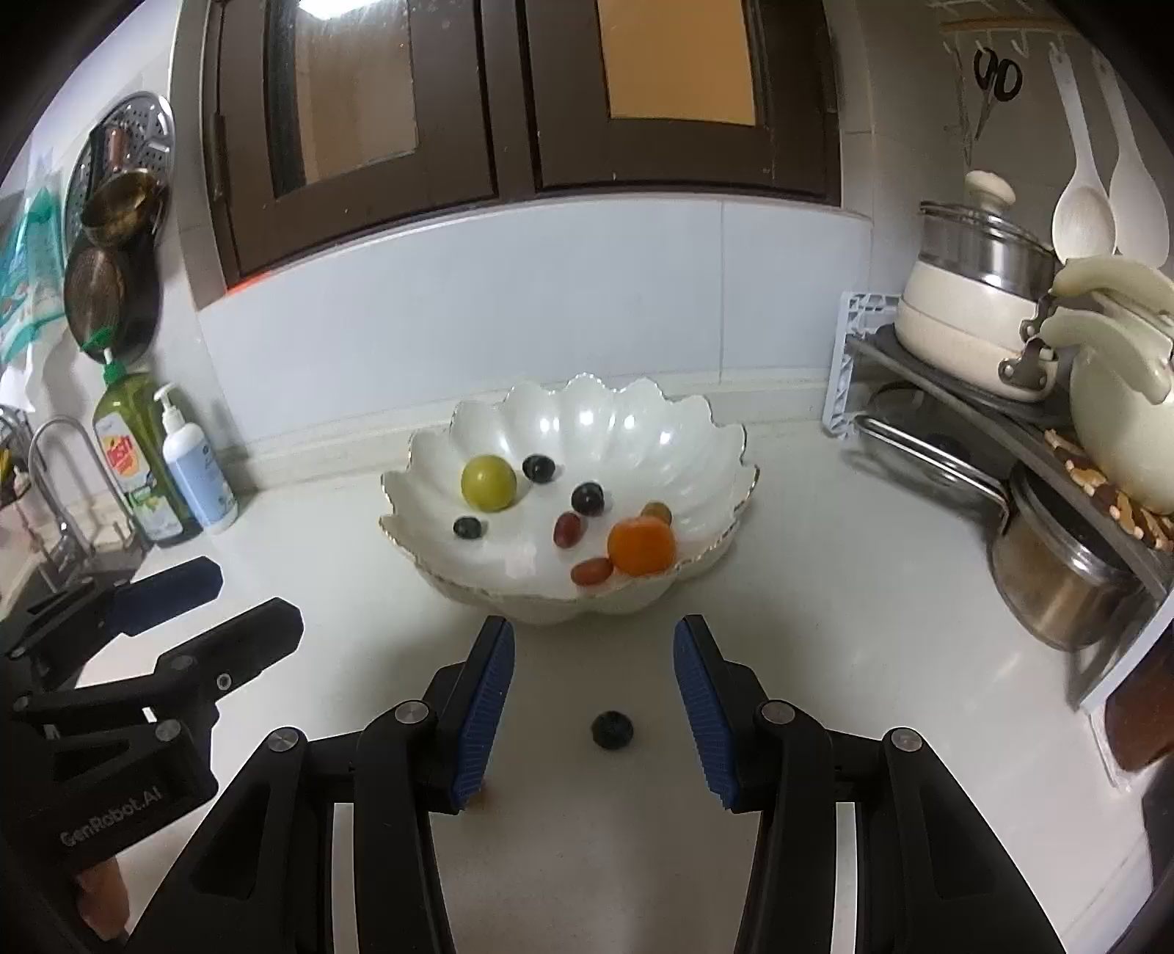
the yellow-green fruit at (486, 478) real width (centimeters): 4.7
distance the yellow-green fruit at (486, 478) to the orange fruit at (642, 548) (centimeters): 14.8
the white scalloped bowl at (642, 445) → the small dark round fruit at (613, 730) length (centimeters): 26.7
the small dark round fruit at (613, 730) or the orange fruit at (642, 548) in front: small dark round fruit
